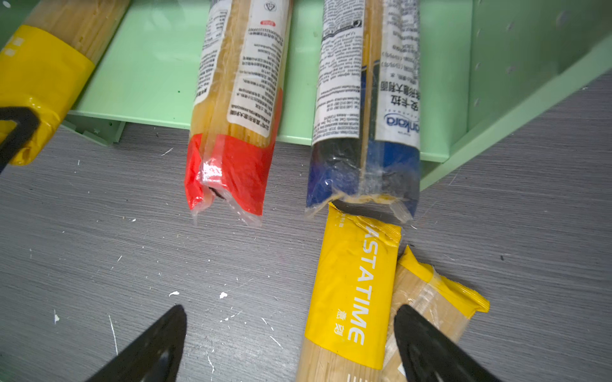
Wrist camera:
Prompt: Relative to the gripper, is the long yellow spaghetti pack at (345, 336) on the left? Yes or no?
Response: no

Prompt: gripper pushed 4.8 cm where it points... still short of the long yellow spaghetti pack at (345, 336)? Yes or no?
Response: yes

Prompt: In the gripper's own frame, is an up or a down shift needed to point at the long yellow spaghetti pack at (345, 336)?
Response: down

